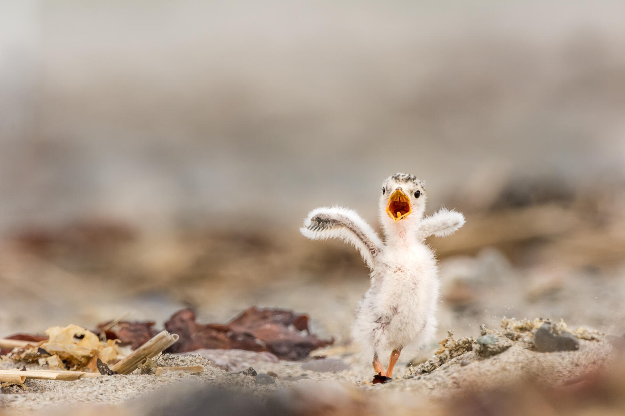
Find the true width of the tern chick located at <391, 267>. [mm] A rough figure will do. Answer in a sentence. To grasp the tern chick located at <391, 267>, the gripper must open about 59 millimetres.
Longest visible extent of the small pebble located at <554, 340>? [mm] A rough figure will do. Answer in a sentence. The longest measurement of the small pebble located at <554, 340> is around 18 millimetres.
